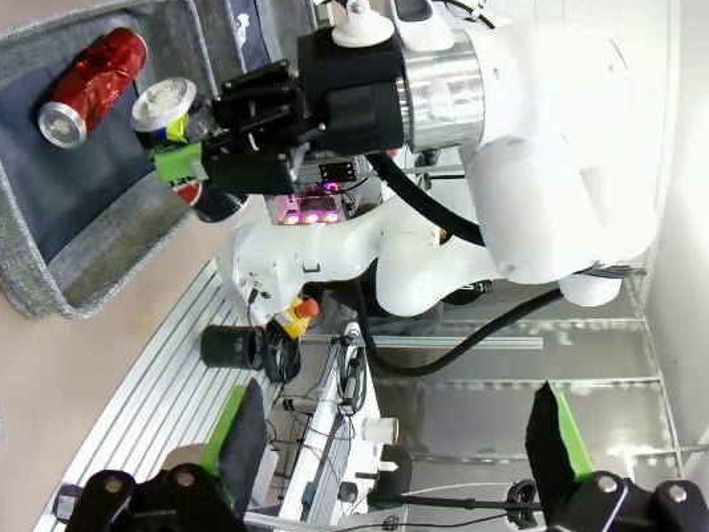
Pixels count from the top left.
1. From this vantage point, how far off is pixel (101, 51)?
15.0 inches.
2. From pixel (294, 232), how far is pixel (572, 64)?
27.1 inches.
3. Give me the range from the camera to pixel (304, 85).
11.8 inches.
4. Looking at this photo, what's the depth of pixel (572, 64)?
11.7 inches.
5. Looking at this photo, what's the depth of pixel (294, 232)?
36.4 inches.
6. Depth reading at pixel (672, 311)?
116.8 inches.
